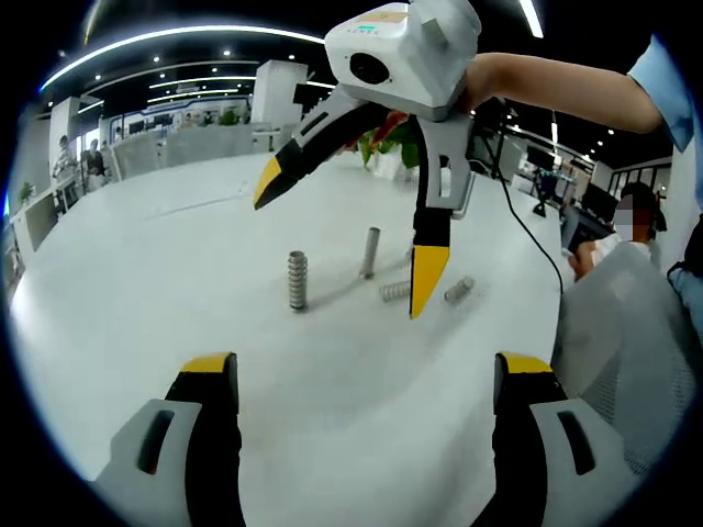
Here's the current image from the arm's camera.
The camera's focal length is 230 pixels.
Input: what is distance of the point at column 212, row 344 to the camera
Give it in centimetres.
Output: around 15.5 centimetres
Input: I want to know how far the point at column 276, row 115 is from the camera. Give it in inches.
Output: around 167.0 inches
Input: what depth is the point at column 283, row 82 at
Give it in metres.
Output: around 3.942 metres
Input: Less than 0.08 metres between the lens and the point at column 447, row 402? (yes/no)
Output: no
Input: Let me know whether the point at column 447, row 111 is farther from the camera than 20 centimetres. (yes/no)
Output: no
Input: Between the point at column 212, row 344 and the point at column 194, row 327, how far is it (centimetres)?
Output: around 2.8 centimetres
